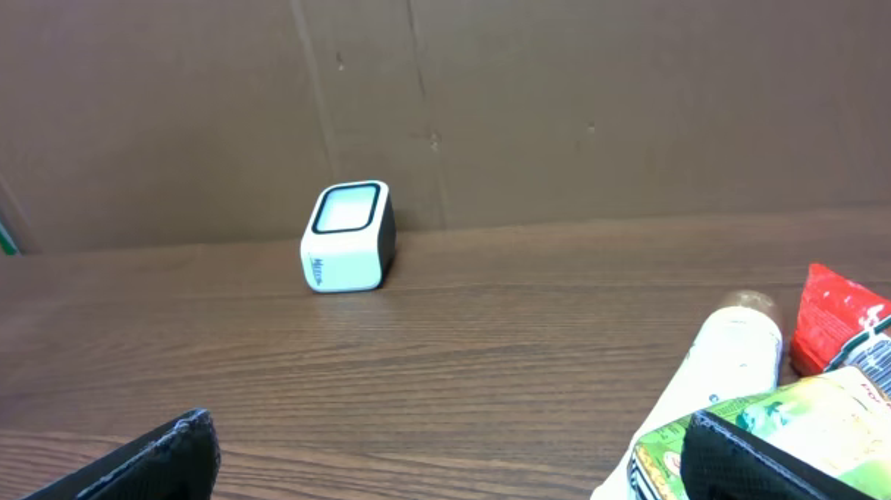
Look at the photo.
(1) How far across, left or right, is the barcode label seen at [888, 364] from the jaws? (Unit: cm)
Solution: Around 24.3 centimetres to the right.
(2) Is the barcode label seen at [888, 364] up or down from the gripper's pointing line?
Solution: Move the gripper down.
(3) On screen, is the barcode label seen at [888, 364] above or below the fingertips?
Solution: In the image, the barcode label seen at [888, 364] is above the fingertips.
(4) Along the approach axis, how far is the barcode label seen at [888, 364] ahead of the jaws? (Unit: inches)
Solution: Around 5.7 inches to go.
